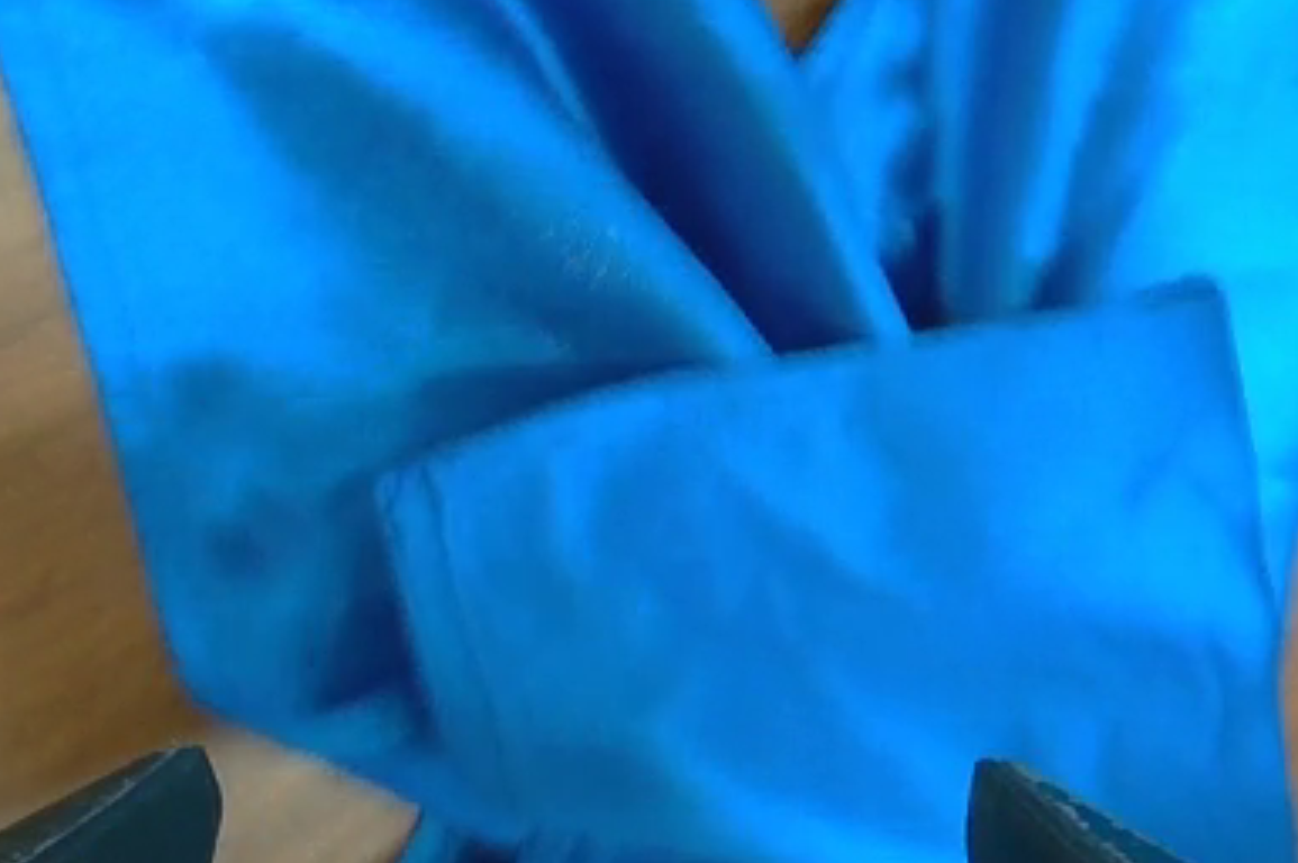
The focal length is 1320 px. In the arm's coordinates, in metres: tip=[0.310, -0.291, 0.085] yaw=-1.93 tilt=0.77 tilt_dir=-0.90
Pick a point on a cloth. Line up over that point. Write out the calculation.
Cloth: pixel (672, 433)
Spot straight below the gripper: (431, 665)
Gap right in the image ≈ 0.037 m
Gap up in the image ≈ 0.034 m
Image right, in the arm's axes = (cos(yaw), sin(yaw)) = (cos(-1.93), sin(-1.93)) = (-0.352, -0.936)
Image up, in the arm's axes = (-sin(yaw), cos(yaw)) = (0.936, -0.352)
Move = gap right × image right + gap up × image up = 0.037 × (-0.352, -0.936) + 0.034 × (0.936, -0.352) = (0.019, -0.047) m
New position = tip + move = (0.310, -0.291) + (0.019, -0.047) = (0.329, -0.338) m
Length of the move = √(0.019² + (-0.047)²) = 0.051 m
Lined up to begin with (within 0.02 m)? 0.051 ≥ 0.02, so no
